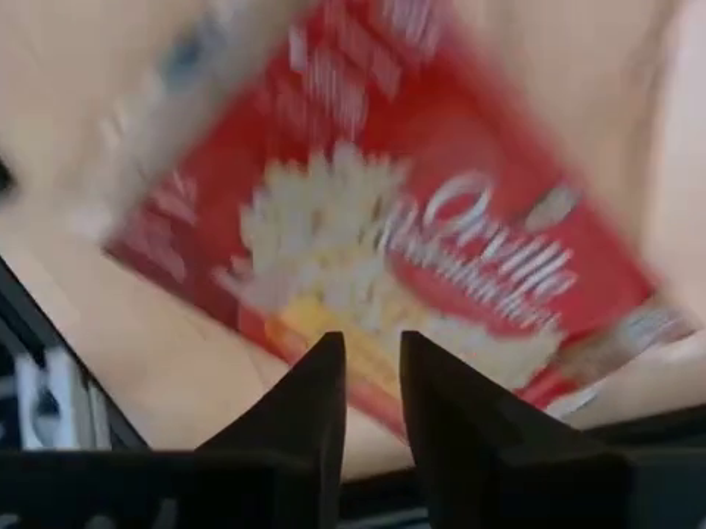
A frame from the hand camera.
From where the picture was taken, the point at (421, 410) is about 9 cm away.
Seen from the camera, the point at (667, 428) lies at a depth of 21 cm.
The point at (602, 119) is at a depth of 13 cm.
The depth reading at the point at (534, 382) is 18 cm.
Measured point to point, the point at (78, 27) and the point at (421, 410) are 12 cm apart.
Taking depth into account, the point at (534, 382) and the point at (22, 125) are 19 cm apart.
